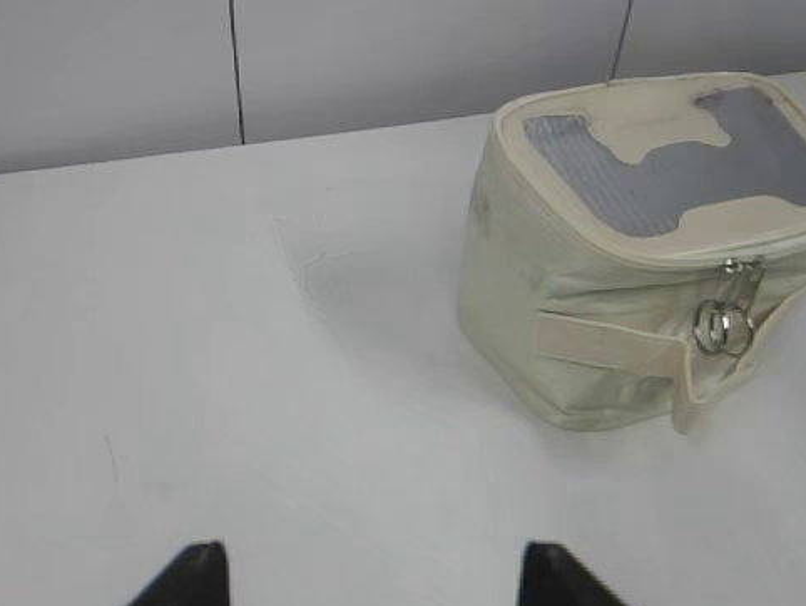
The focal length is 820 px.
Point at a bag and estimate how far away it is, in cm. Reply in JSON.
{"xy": [656, 216], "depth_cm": 40.3}
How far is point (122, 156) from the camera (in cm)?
72.2
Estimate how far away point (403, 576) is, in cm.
41.5
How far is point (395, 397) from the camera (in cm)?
50.4
